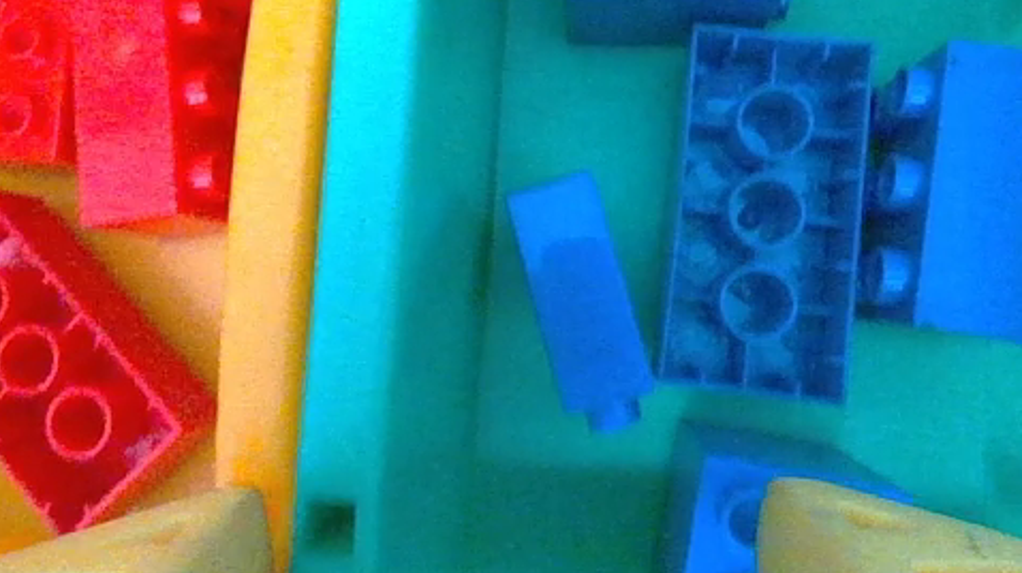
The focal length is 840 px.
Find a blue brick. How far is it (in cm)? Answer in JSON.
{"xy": [775, 133], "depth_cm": 15.1}
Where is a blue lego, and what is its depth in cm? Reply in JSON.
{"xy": [969, 120], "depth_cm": 13.5}
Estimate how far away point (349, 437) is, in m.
0.095
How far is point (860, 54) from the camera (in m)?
0.147
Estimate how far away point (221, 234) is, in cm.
17.8
